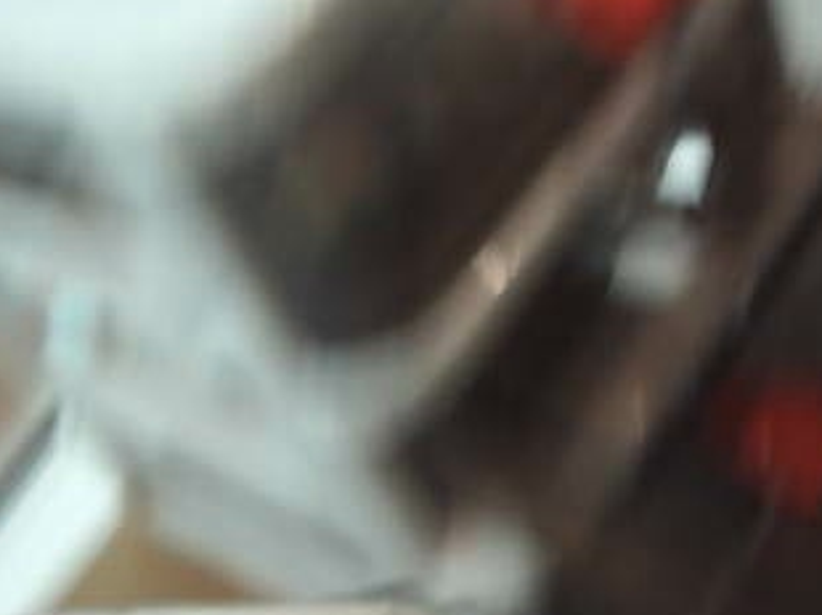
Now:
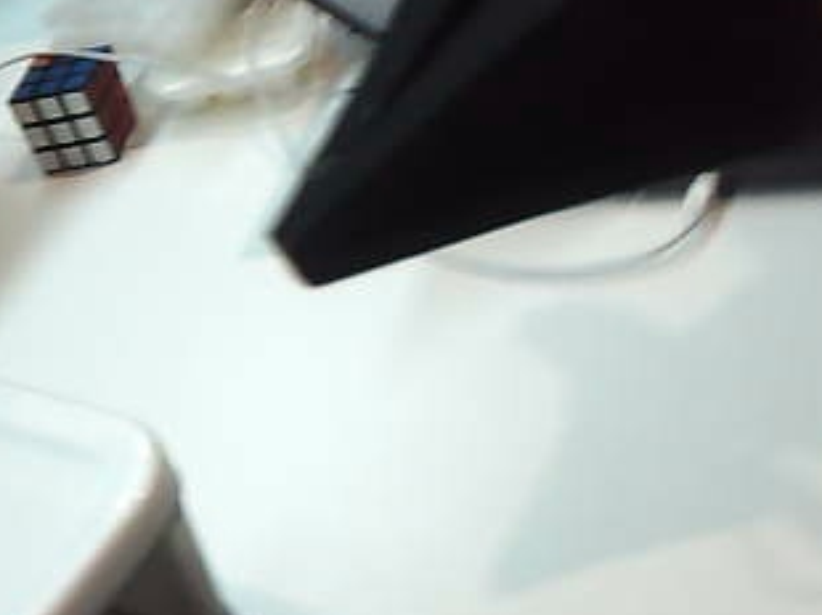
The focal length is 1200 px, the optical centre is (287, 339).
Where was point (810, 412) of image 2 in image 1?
out of view
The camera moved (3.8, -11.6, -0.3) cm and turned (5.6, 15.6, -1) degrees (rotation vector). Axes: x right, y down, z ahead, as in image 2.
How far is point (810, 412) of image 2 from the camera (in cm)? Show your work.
In image 1: out of view, so can't triangulate
Depth ≈ 47.9 cm
